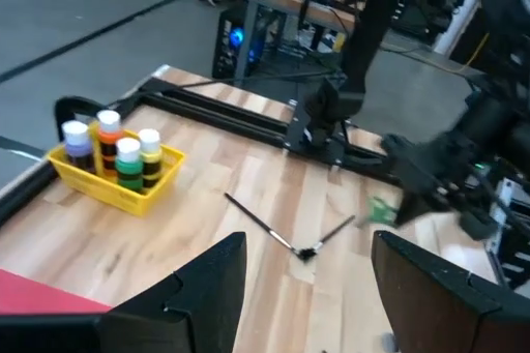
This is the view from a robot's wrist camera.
> Give me the direct distance from the yellow basket seen at 99,186 to the bottle seen at 79,148. Report lengths in cm. Format: JSON
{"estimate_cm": 5.6}
> wondering how long the bottle seen at 79,148 is
Report lengths in cm. Format: JSON
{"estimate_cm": 6.5}
> Distance of the bottle seen at 79,148 from the lens, in cm? Format: JSON
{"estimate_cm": 44.1}
